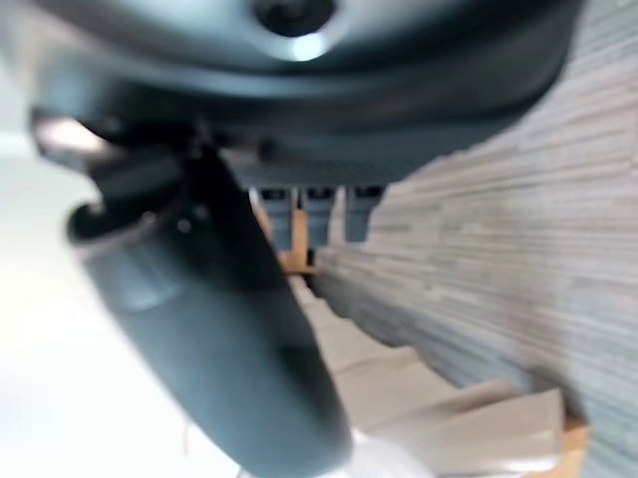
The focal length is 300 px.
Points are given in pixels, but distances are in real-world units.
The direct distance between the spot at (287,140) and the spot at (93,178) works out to 40 mm.
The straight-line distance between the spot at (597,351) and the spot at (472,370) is 301 mm.
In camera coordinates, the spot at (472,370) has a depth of 831 mm.
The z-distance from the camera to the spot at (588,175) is 595 mm.
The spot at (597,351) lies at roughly 597 mm from the camera.
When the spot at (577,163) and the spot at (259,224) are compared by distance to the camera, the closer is the spot at (259,224).
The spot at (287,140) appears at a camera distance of 63 mm.
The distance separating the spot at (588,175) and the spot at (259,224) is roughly 771 mm.
